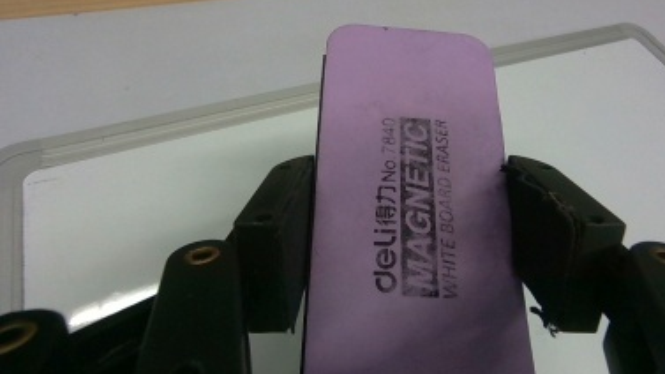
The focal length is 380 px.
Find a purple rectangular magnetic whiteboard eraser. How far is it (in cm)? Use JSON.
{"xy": [417, 320], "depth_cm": 7.6}
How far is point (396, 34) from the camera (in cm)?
10.6
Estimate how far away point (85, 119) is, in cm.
20.7
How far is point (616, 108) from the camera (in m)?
0.267
